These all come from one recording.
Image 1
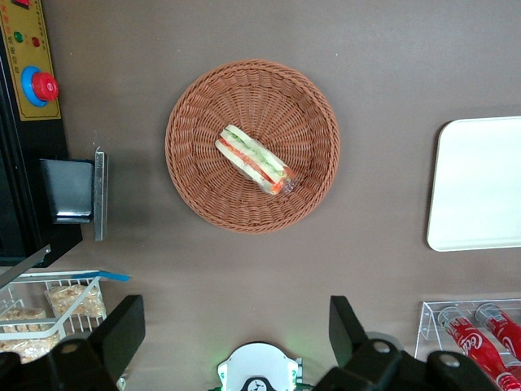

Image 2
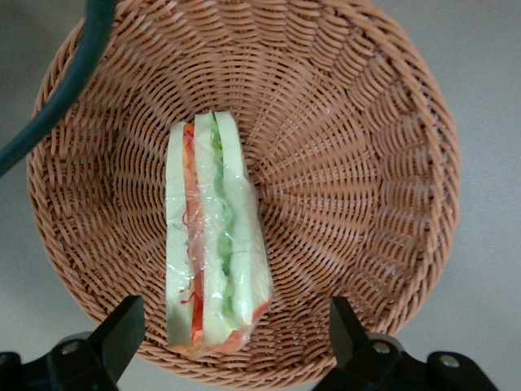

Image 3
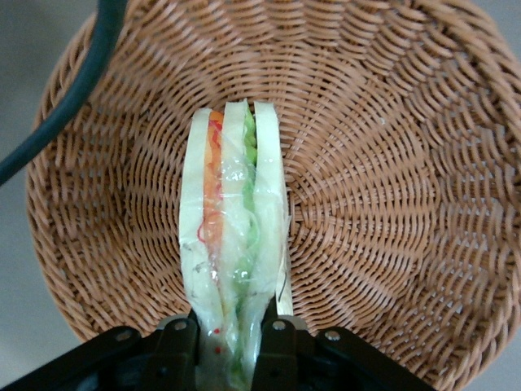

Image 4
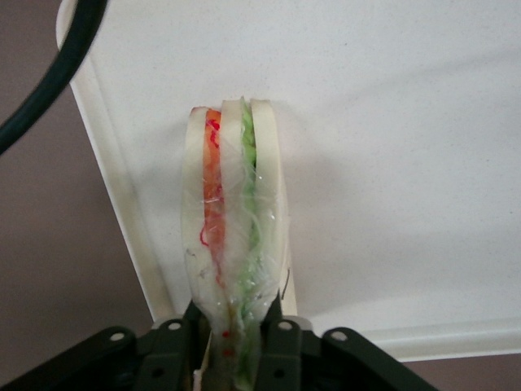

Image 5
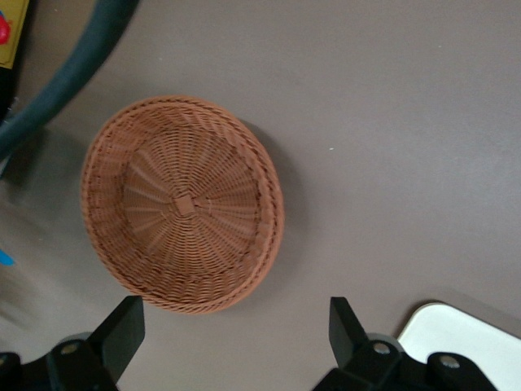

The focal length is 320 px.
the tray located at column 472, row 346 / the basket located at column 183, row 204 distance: 0.427 m
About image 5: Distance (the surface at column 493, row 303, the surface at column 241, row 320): 0.338 m
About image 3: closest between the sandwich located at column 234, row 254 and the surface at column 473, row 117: the sandwich located at column 234, row 254
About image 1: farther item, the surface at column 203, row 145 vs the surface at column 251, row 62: the surface at column 203, row 145
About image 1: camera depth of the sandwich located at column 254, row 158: 0.493 m
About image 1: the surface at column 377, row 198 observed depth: 0.619 m
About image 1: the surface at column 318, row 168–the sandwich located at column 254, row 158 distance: 0.132 m
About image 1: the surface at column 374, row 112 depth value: 0.565 m
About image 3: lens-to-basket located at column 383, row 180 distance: 0.200 m
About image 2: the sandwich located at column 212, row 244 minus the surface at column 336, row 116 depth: -0.058 m
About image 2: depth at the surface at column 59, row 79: 0.205 m
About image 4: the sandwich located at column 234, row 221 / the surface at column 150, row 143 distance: 0.096 m
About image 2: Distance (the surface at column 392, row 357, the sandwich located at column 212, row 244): 0.102 m
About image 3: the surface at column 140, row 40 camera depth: 0.177 m
